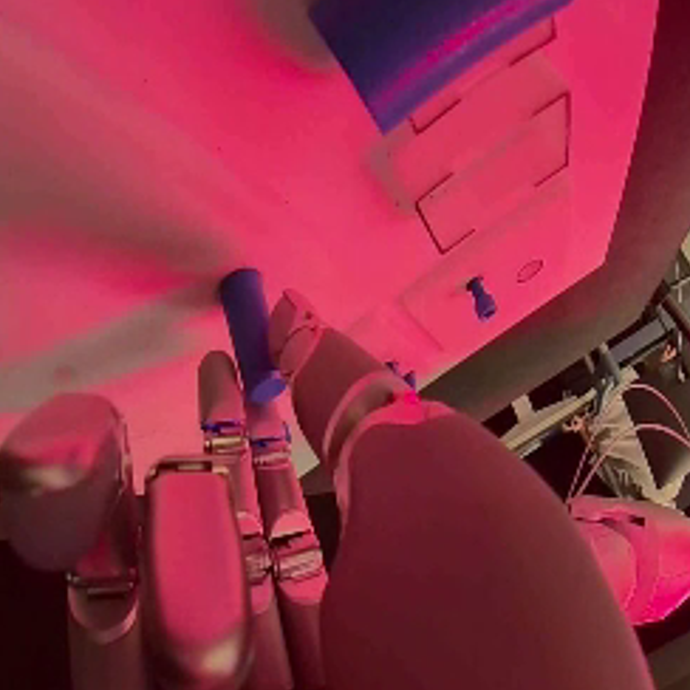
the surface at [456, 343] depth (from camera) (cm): 31.0
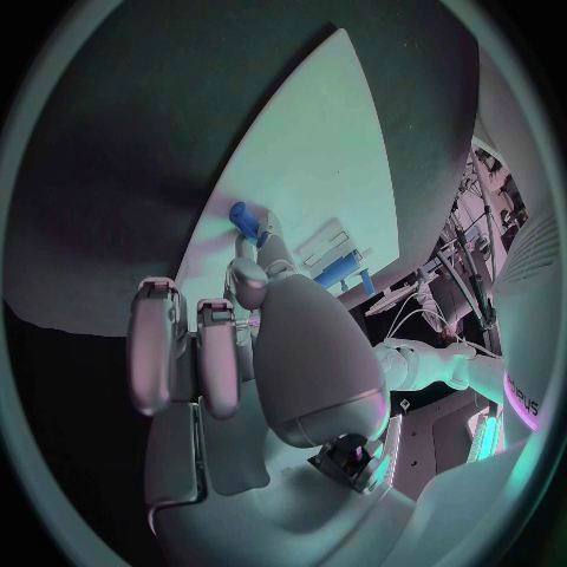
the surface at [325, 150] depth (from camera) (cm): 9.0
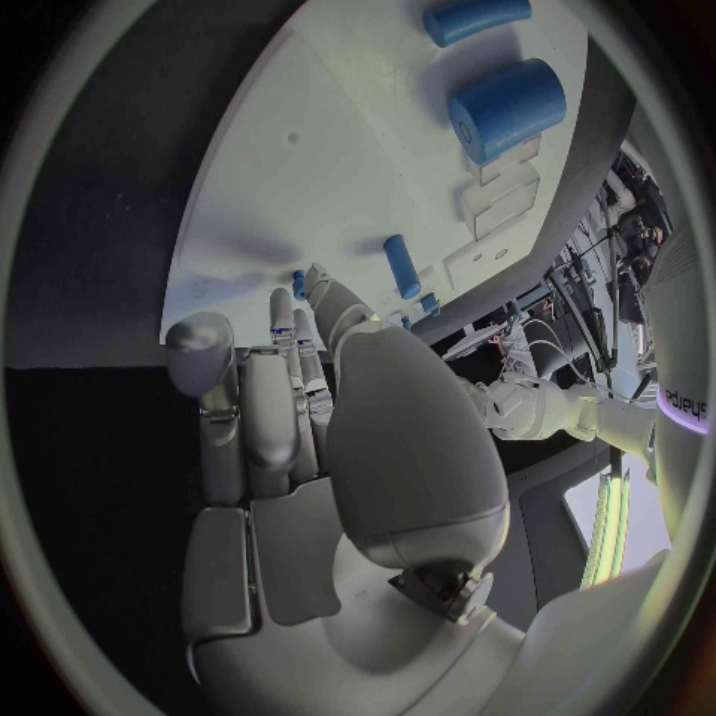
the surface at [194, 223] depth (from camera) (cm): 7.4
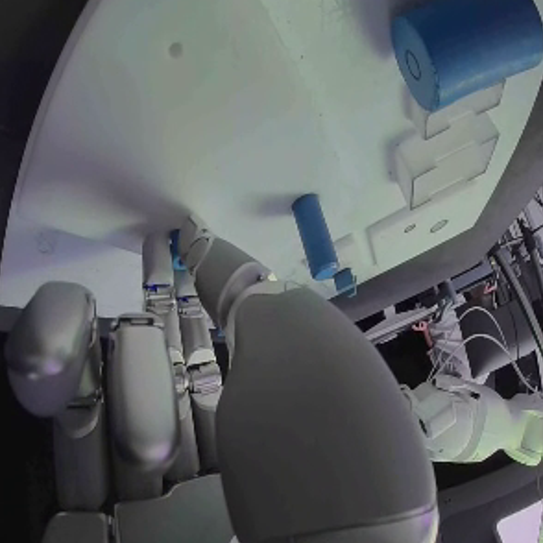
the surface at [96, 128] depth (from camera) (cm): 7.0
